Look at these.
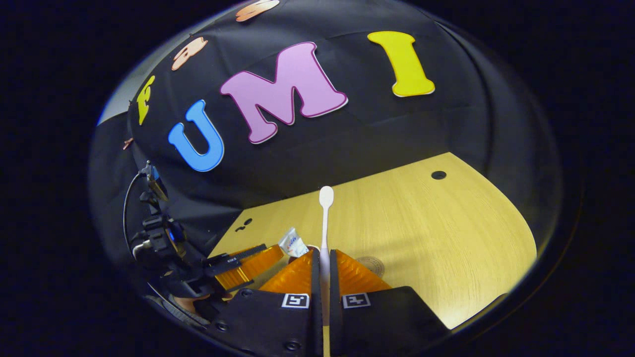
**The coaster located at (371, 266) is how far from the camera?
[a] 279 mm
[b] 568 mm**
[a]

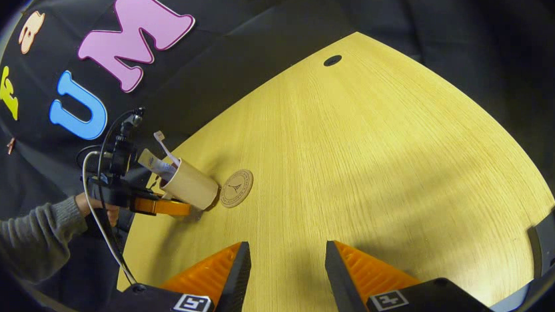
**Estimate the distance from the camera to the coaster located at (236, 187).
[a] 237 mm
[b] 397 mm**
[b]

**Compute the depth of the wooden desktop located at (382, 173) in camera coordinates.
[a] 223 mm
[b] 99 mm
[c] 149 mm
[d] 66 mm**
[a]

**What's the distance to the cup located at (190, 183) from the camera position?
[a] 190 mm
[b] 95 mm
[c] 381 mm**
[c]

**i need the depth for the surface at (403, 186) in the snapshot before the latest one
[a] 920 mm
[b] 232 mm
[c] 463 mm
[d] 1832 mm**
[c]

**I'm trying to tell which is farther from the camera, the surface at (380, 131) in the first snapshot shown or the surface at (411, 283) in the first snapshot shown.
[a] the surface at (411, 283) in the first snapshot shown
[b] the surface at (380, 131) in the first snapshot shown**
[b]

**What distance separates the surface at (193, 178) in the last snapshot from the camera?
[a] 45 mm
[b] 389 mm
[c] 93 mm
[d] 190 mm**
[b]

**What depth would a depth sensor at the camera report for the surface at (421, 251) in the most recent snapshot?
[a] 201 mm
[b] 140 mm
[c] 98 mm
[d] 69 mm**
[b]

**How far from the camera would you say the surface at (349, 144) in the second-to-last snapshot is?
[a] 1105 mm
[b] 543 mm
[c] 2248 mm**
[b]

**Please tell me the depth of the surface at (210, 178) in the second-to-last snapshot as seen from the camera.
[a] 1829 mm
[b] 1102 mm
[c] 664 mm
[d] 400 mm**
[c]

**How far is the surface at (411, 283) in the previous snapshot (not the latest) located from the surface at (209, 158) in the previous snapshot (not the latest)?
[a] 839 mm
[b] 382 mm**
[a]

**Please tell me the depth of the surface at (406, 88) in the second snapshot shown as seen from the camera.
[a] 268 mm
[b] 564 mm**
[a]

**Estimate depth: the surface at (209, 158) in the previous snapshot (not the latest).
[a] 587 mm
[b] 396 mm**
[a]

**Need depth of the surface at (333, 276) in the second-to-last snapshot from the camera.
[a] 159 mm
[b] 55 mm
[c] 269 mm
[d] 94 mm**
[d]

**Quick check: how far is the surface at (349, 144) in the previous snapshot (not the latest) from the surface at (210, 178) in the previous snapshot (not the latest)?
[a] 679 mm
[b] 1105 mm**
[a]

